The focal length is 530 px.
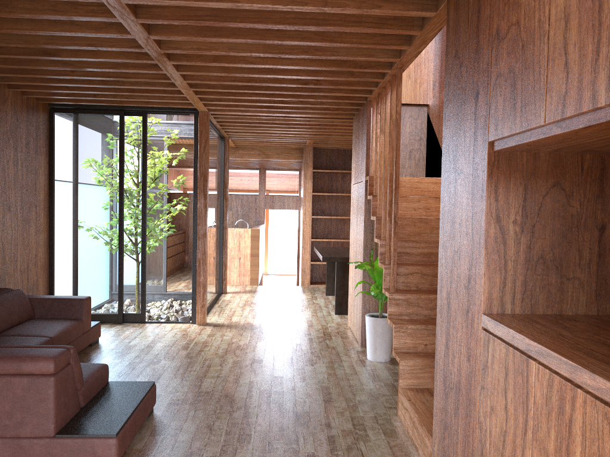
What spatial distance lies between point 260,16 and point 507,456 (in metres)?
2.42

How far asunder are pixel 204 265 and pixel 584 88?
4.79 metres

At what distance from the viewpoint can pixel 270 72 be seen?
400 centimetres

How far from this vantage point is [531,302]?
1994 mm

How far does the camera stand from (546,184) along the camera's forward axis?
6.48 ft

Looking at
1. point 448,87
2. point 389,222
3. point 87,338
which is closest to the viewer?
point 448,87

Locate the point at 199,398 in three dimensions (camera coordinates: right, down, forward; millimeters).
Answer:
(-768, 1121, 3545)

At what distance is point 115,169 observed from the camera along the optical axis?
562 centimetres

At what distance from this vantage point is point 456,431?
7.33ft

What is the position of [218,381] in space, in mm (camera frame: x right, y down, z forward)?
(-700, 1107, 3903)

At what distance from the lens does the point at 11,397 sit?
8.16ft

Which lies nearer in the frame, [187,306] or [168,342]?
[168,342]

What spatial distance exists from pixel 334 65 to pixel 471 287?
2225mm

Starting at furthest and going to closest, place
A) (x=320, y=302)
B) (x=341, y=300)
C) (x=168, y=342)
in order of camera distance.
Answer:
(x=320, y=302) > (x=341, y=300) > (x=168, y=342)

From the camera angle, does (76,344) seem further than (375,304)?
No

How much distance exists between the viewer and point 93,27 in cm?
311

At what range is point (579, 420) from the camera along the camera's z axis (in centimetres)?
133

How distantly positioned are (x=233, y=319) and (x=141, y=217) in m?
1.53

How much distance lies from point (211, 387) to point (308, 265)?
498 cm

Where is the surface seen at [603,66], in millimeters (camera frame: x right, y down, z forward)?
(688, -393, 1255)

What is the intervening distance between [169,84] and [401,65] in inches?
80.2

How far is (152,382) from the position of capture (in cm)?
328

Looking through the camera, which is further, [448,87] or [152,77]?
[152,77]
